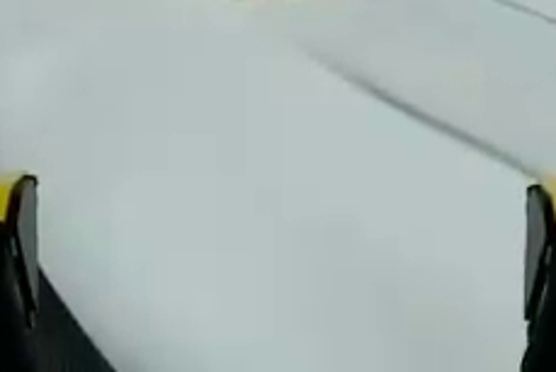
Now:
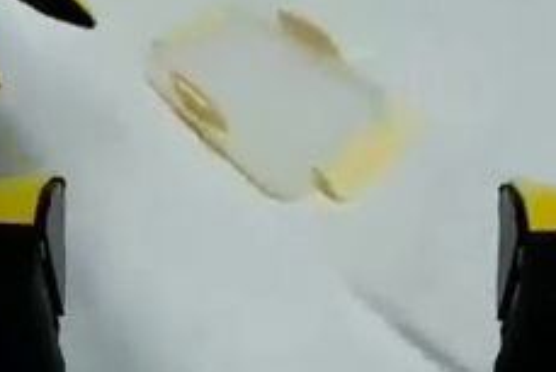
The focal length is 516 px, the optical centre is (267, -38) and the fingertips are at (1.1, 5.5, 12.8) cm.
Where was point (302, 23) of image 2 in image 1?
out of view
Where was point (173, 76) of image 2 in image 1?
out of view
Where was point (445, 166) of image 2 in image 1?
out of view
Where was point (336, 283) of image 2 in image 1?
[290, 49]
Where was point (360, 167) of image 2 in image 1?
out of view
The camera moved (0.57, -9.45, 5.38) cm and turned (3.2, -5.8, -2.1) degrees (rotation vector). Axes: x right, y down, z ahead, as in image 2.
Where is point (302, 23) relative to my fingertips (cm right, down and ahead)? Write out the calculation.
In image 1: out of view, so can't triangulate
Depth ~ 36.4 cm
Right of the camera = (x - centre x) * depth / focal length = (302 - 267) * 36.4 / 516 = 2.5 cm
Down from the camera = (y - centre y) * depth / focal length = (23 - (-38)) * 36.4 / 516 = 4.3 cm
Offset = (right, down, depth) - fingertips = (2.5, 4.3, 36.4) - (1.1, 5.5, 12.8) = (1.4, -1.2, 23.6) cm
Between the fingers? no
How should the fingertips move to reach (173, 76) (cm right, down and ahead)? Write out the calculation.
In image 1: out of view, so can't triangulate
Depth ~ 32.9 cm
Right of the camera ~ -6.2 cm
Down from the camera ~ 7.5 cm
Offset = (right, down, depth) - fingertips = (-6.2, 7.5, 32.9) - (1.1, 5.5, 12.8) = (-7.3, 2.0, 20.1) cm
Between the fingers? no
